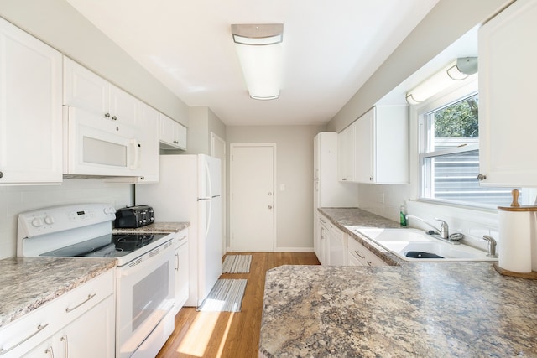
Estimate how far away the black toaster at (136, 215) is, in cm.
220.7
